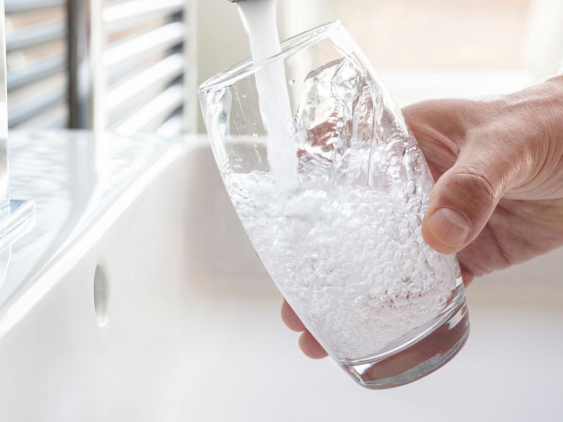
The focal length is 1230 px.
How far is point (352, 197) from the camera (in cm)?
43.7
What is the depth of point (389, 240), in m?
0.44
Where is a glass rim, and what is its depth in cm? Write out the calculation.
Position in the image: (280, 55)
Opposite edges: (198, 91), (342, 22)
Apparent span = sqrt((342 - 198)**2 + (91 - 22)**2) = 160 px
True span ~ 5.6 cm
Distance = focal length * true span / apparent span = 1230 * 5.6 / 160 = 43.0 cm
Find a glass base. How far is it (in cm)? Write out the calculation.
Position in the image: (416, 355)
Opposite edges: (360, 384), (469, 326)
Apparent span = sqrt((469 - 360)**2 + (384 - 326)**2) = 123 px
True span ~ 4.8 cm
Distance = focal length * true span / apparent span = 1230 * 4.8 / 123 = 48.0 cm
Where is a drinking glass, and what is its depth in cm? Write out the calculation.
Position in the image: (338, 205)
Opposite edges: (272, 58), (419, 377)
Apparent span = sqrt((419 - 272)**2 + (377 - 58)**2) = 351 px
True span ~ 12.7 cm
Distance = focal length * true span / apparent span = 1230 * 12.7 / 351 = 44.5 cm
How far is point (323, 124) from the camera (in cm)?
44.5
